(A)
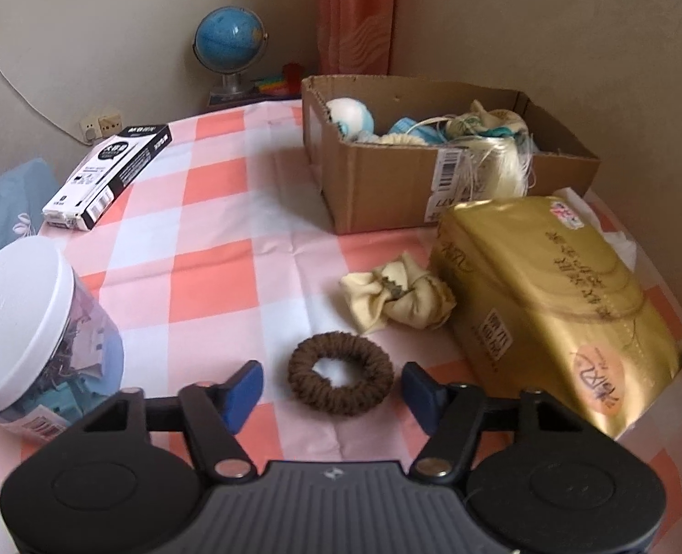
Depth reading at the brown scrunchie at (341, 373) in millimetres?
161
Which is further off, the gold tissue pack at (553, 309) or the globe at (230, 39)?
globe
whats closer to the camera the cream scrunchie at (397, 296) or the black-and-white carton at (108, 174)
cream scrunchie
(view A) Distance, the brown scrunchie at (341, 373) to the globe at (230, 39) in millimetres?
950
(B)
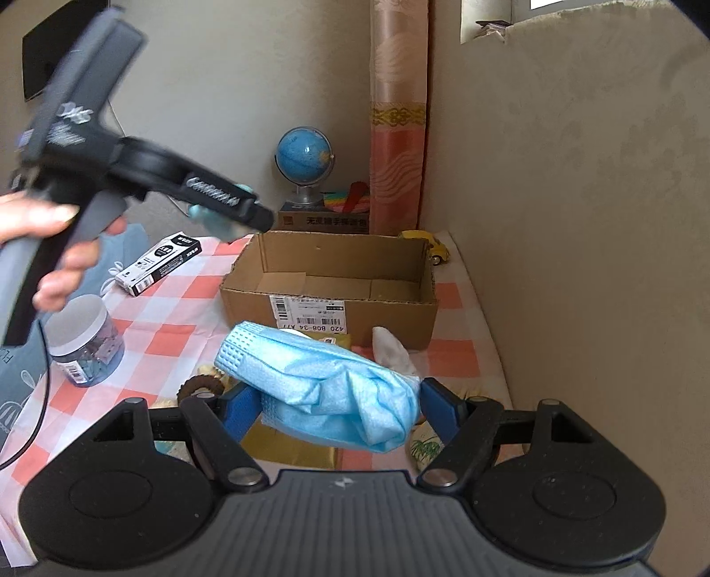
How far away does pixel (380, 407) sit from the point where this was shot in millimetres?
110
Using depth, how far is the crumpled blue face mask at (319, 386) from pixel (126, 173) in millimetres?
135
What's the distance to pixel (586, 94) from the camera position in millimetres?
156
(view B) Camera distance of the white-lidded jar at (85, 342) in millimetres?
278
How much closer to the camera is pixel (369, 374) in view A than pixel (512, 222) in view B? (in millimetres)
170
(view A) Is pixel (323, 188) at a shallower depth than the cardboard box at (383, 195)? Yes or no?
No.
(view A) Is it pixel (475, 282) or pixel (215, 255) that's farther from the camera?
pixel (215, 255)
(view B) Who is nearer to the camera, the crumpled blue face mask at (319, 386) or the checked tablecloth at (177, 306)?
crumpled blue face mask
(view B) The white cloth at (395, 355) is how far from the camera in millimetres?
301
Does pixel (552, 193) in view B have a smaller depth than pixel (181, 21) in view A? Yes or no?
Yes.
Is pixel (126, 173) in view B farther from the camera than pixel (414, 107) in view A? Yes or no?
No.
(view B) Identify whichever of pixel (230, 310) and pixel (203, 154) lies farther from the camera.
pixel (203, 154)
